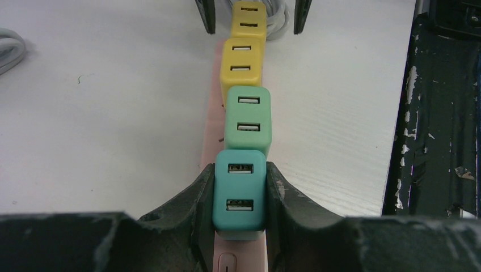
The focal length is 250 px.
pointing line of jaws within 0.046 m of the teal plug near (248, 133)
[1] No
[2] Yes
Answer: [2] Yes
pointing line of jaws within 0.023 m of the yellow plug near (241, 66)
[1] No
[2] Yes
Answer: [1] No
By how much should the gripper move forward to bring its tips level with the yellow plug near (241, 66)?
[1] 0.11 m
[2] 0.25 m
[3] 0.02 m
[4] 0.05 m
Answer: [4] 0.05 m
